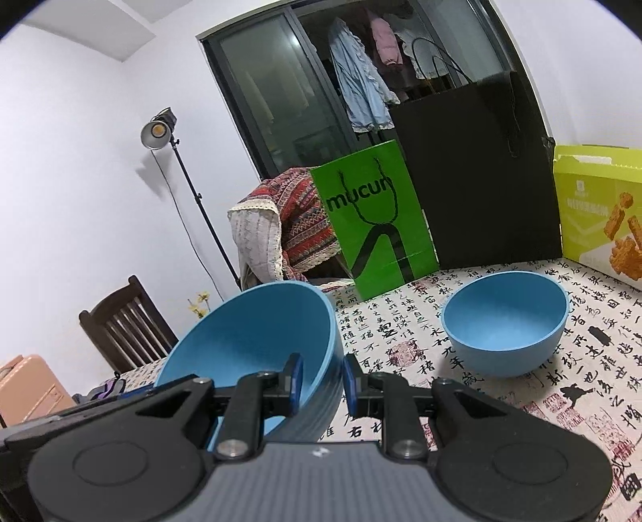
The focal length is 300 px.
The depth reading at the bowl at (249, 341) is 22.9 cm.
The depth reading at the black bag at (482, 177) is 43.9 cm.
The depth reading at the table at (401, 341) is 43.2 cm.
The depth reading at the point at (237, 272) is 190.7 cm.
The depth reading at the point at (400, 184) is 52.1 cm.
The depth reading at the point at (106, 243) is 108.6 cm.
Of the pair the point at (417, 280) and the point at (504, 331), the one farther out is the point at (417, 280).
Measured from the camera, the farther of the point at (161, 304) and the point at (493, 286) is the point at (161, 304).
